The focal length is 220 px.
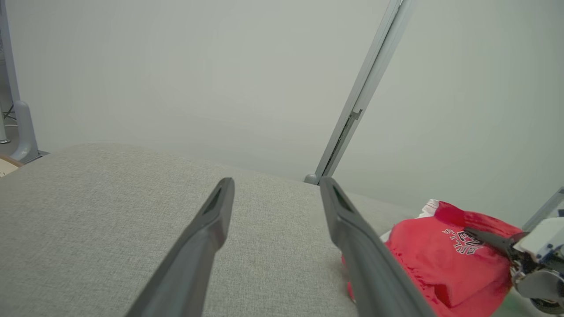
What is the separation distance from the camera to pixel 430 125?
2.360 ft

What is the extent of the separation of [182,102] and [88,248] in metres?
0.543

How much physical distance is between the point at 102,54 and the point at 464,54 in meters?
1.032

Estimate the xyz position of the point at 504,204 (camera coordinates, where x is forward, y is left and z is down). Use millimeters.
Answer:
(901, -972, 159)

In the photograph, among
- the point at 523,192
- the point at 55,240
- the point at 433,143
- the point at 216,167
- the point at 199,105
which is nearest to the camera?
the point at 55,240

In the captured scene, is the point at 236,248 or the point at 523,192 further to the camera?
the point at 523,192

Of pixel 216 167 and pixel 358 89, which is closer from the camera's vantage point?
pixel 216 167

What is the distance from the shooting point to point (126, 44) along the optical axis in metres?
0.563

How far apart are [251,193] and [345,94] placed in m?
0.481

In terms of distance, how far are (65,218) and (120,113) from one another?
559 millimetres

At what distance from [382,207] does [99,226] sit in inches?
18.11

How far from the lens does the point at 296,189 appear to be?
15.84 inches

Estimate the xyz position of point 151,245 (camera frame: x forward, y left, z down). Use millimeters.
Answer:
(214, 130, 77)

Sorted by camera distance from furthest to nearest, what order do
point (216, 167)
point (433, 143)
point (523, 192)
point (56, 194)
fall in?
point (523, 192) → point (433, 143) → point (216, 167) → point (56, 194)

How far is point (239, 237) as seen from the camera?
0.254 m

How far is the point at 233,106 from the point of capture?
661 mm

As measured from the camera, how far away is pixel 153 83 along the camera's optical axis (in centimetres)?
61.6

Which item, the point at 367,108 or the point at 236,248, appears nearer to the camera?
the point at 236,248

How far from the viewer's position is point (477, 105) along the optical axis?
0.691m

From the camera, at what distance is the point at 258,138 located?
0.716 meters

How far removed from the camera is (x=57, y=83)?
597mm

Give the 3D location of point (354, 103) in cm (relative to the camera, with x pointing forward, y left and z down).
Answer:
(67.8, -22.7, -20.6)

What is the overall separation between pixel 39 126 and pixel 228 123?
60.8 cm
